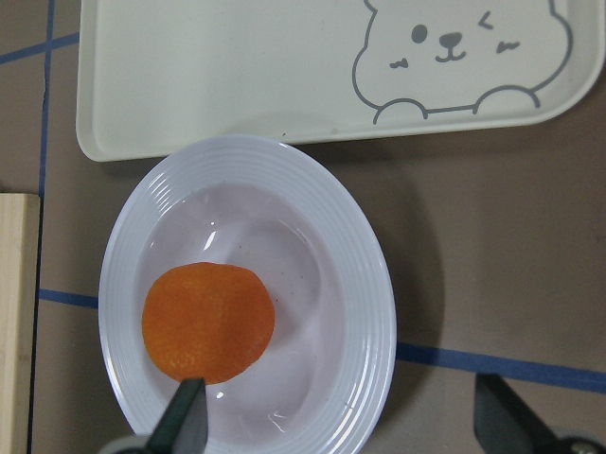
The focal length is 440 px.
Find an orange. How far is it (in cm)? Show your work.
Location: (209, 316)
Endpoints: (142, 316), (273, 329)
Span in pixels = sqrt((273 - 142)**2 + (329 - 316)**2) = 132 px
True span ~ 7.5 cm
Distance = focal length * true span / span in pixels = 440 * 7.5 / 132 = 25.0 cm
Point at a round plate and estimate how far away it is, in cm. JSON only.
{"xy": [242, 200], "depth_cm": 28.1}
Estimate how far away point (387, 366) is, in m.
0.221
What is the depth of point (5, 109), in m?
0.454
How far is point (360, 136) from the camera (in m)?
0.259
